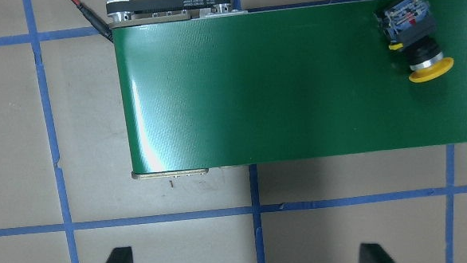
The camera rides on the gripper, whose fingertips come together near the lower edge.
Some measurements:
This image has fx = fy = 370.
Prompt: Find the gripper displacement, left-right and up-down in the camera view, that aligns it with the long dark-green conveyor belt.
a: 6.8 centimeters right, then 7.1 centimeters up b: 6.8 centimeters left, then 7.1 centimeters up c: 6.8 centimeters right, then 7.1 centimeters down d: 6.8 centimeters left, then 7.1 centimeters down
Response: a

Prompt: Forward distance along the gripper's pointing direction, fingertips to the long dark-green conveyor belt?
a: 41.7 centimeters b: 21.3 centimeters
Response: b

